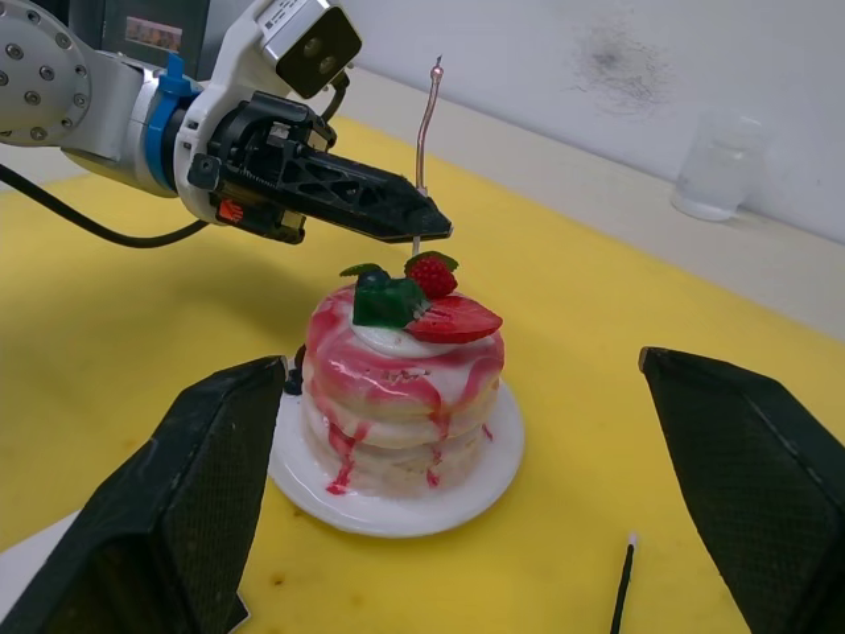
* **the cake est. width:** 3.0 inches
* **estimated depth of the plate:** 8.2 inches
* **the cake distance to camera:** 7.1 inches
